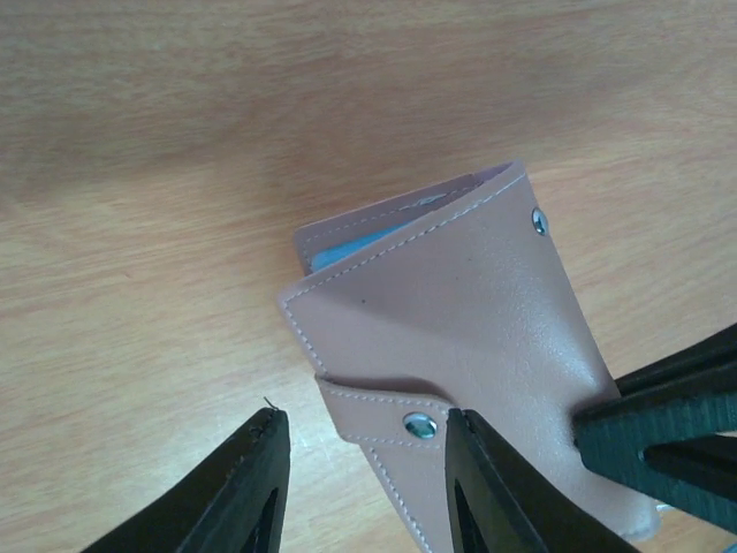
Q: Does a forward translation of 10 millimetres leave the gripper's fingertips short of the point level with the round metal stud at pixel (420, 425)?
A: yep
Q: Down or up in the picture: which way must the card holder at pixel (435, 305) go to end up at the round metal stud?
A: down
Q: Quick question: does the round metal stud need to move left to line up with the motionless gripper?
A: yep
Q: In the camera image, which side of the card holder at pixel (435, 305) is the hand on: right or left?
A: left
